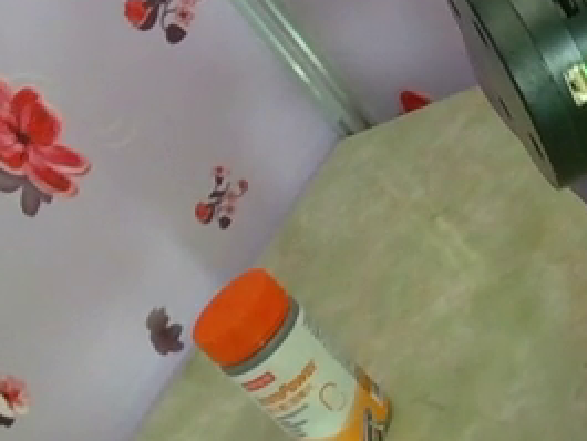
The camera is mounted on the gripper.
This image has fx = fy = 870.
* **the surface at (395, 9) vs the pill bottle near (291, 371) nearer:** pill bottle near (291, 371)
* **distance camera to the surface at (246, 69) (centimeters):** 87.2
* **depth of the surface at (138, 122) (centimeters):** 78.1
